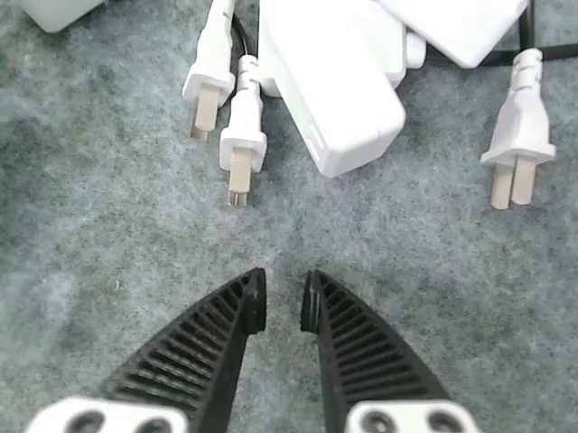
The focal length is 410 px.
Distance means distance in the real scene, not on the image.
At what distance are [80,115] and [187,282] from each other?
2.79 inches

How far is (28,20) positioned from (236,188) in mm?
105

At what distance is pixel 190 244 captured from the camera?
139 millimetres

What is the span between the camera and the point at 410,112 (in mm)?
147

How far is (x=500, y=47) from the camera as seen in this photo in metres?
0.15

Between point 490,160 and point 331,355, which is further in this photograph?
point 490,160

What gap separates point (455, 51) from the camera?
0.12 metres

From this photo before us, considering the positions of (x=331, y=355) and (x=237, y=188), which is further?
(x=237, y=188)

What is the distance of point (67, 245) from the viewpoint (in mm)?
139

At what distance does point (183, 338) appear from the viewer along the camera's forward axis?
0.322 ft

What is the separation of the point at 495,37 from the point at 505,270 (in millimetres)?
74

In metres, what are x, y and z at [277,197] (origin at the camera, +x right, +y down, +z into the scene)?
(-0.007, -0.007, 0.141)

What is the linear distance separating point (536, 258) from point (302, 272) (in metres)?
0.08

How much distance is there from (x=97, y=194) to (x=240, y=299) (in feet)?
0.22

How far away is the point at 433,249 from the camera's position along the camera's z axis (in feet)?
0.46

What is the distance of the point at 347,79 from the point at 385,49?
27 millimetres

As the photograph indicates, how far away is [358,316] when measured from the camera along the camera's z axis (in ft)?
0.35

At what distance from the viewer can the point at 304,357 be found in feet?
0.44

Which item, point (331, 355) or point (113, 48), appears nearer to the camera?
point (331, 355)

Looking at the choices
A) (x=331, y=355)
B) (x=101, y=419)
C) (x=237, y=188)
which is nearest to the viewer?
(x=101, y=419)

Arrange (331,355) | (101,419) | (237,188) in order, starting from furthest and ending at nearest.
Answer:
(237,188), (331,355), (101,419)

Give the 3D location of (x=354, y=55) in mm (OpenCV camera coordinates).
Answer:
(16, -45, 113)

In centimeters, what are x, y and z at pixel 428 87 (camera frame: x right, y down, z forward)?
(4.7, -4.7, 14.8)
